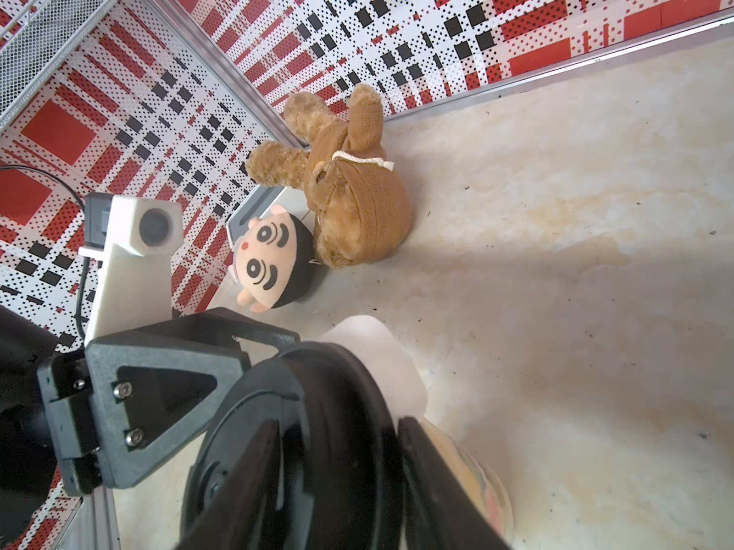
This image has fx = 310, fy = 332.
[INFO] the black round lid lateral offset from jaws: 0.4 centimetres to the right
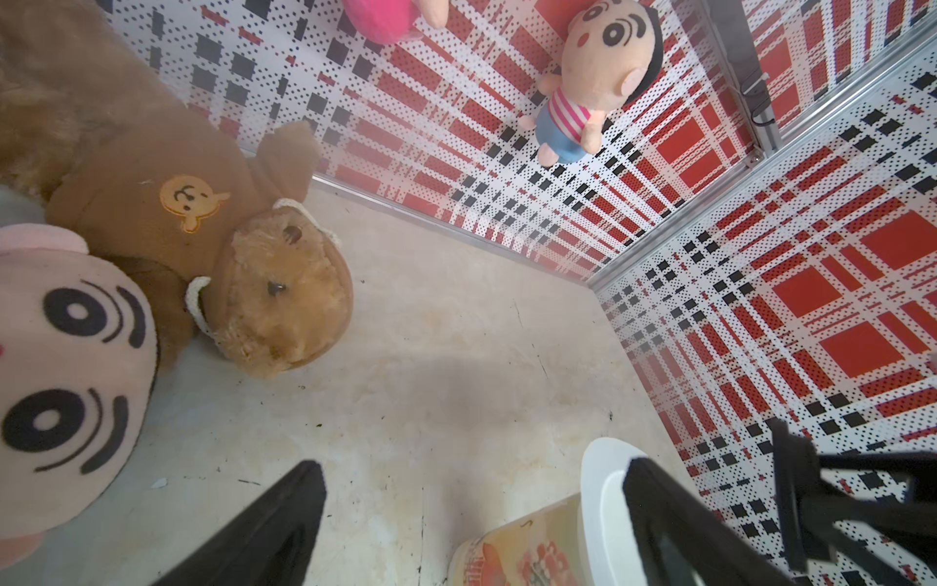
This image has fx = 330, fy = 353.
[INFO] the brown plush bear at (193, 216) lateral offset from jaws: 19.4 centimetres to the left
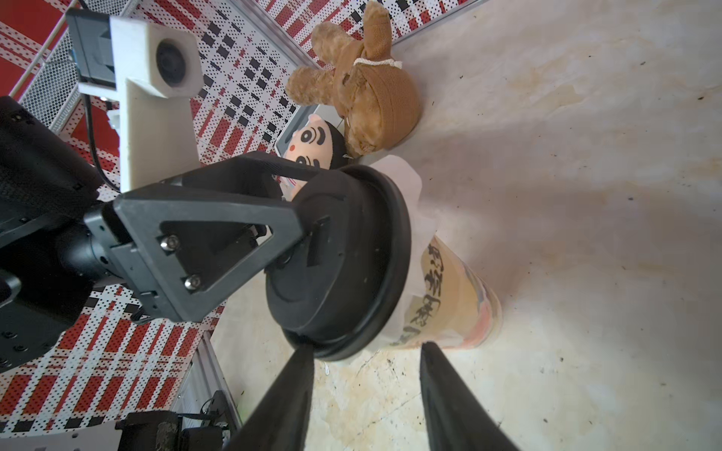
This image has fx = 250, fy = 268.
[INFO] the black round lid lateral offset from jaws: 1.2 centimetres to the left
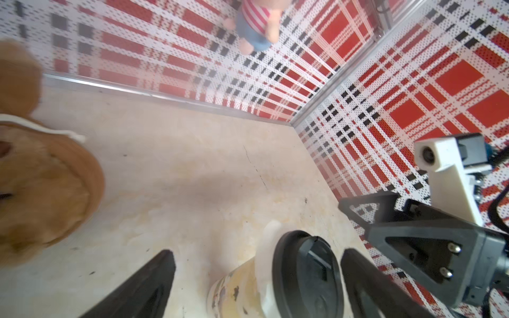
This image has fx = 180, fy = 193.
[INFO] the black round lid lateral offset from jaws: 4.4 centimetres to the right
